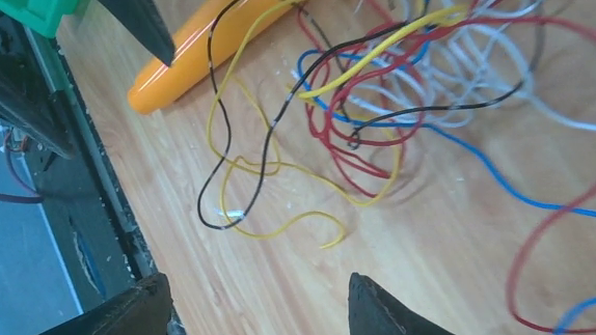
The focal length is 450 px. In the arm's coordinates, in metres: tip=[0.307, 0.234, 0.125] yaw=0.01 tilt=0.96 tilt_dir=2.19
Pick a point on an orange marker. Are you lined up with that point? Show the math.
Orange marker: at (164, 83)
Spot straight below the gripper: (398, 241)
Gap right in the picture ≈ -0.162 m
Gap up in the picture ≈ 0.097 m
Picture right, in the arm's axes = (cos(yaw), sin(yaw)) = (cos(0.01), sin(0.01)) = (1.000, 0.010)
Picture up, in the arm's axes = (-sin(yaw), cos(yaw)) = (-0.010, 1.000)
Move = gap right × picture right + gap up × picture up = -0.162 × (1.000, 0.010) + 0.097 × (-0.010, 1.000) = (-0.163, 0.095) m
Target = tip + move = (0.307, 0.234) + (-0.163, 0.095) = (0.144, 0.329) m
Length of the move = √((-0.163)² + 0.095²) = 0.189 m
Lined up (within 0.02 m)? 0.189 ≥ 0.02, so no
